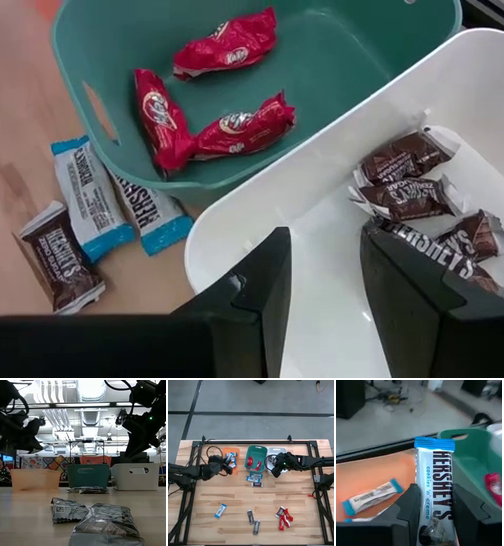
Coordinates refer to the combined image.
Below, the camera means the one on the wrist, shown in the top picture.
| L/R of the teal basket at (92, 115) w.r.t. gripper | left |
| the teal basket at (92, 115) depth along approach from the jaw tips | 0.075 metres |
